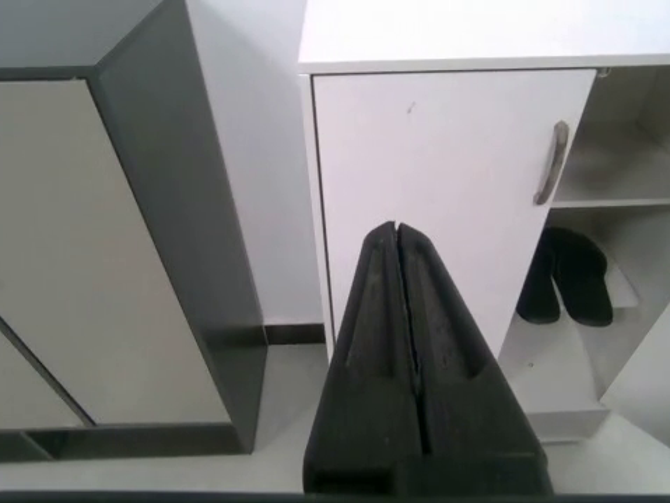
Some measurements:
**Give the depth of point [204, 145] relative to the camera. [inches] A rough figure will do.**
~26 in

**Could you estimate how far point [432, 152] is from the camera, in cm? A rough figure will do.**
~43 cm

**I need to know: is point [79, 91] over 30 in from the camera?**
no

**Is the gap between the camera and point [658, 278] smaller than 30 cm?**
no

